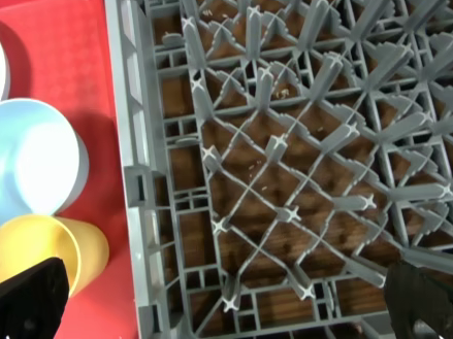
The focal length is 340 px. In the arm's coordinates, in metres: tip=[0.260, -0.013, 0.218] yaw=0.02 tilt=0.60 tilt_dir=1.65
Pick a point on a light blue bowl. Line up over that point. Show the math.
Light blue bowl: at (21, 159)
Spot straight below the gripper: (235, 231)
Offset right in the picture ~ -0.219 m
Offset up in the picture ~ 0.068 m
Picture right, in the arm's axes = (cos(yaw), sin(yaw)) = (cos(0.02), sin(0.02)) = (1.000, 0.020)
Picture up, in the arm's axes = (-sin(yaw), cos(yaw)) = (-0.020, 1.000)
Move = offset right * picture right + offset up * picture up = -0.219 * (1.000, 0.020) + 0.068 * (-0.020, 1.000) = (-0.220, 0.064) m
Target = tip + move = (0.260, -0.013) + (-0.220, 0.064) = (0.040, 0.051) m
Distance to move = sqrt((-0.220)**2 + 0.064**2) = 0.229 m
Lined up to begin with (within 0.02 m)? 0.229 >= 0.02, so no
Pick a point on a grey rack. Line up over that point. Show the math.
Grey rack: at (358, 80)
Spot straight below the gripper: (235, 231)
Offset right in the picture ~ 0.117 m
Offset up in the picture ~ 0.143 m
Picture right, in the arm's axes = (cos(yaw), sin(yaw)) = (cos(0.02), sin(0.02)) = (1.000, 0.020)
Picture up, in the arm's axes = (-sin(yaw), cos(yaw)) = (-0.020, 1.000)
Move = offset right * picture right + offset up * picture up = 0.117 * (1.000, 0.020) + 0.143 * (-0.020, 1.000) = (0.114, 0.145) m
Target = tip + move = (0.260, -0.013) + (0.114, 0.145) = (0.374, 0.132) m
Distance to move = sqrt(0.114**2 + 0.145**2) = 0.184 m
Lined up to begin with (within 0.02 m)? 0.184 >= 0.02, so no
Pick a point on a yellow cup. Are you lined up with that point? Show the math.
Yellow cup: at (35, 237)
Spot straight below the gripper: (235, 231)
Offset right in the picture ~ -0.176 m
Offset up in the picture ~ -0.006 m
Picture right, in the arm's axes = (cos(yaw), sin(yaw)) = (cos(0.02), sin(0.02)) = (1.000, 0.020)
Picture up, in the arm's axes = (-sin(yaw), cos(yaw)) = (-0.020, 1.000)
Move = offset right * picture right + offset up * picture up = -0.176 * (1.000, 0.020) + (-0.006) * (-0.020, 1.000) = (-0.176, -0.010) m
Target = tip + move = (0.260, -0.013) + (-0.176, -0.010) = (0.084, -0.023) m
Distance to move = sqrt((-0.176)**2 + (-0.010)**2) = 0.176 m
Lined up (within 0.02 m)? 0.176 >= 0.02, so no
